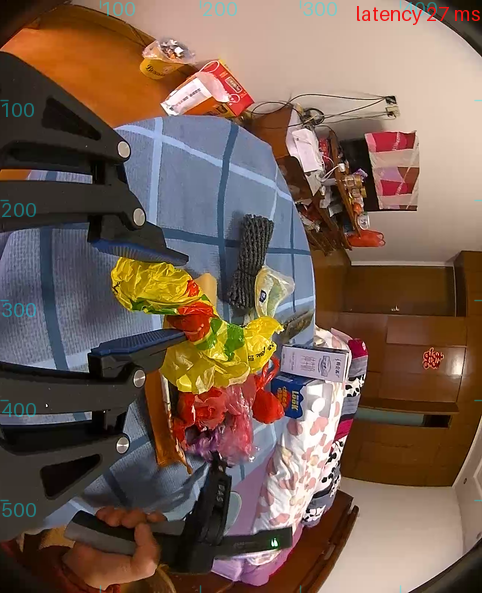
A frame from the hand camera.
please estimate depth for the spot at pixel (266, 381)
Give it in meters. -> Around 0.296 m.
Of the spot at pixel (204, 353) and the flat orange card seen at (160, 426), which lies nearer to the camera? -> The spot at pixel (204, 353).
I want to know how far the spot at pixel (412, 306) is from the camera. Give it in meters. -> Around 2.952 m.
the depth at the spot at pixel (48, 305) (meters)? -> Around 0.123 m.
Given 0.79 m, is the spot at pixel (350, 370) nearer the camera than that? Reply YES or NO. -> NO.
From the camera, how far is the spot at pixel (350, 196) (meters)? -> Around 1.308 m.
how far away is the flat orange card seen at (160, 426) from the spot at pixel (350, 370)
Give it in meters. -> Around 1.619 m.
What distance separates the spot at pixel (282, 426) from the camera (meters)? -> Around 0.436 m.
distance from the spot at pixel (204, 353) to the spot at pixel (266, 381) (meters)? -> Around 0.205 m.
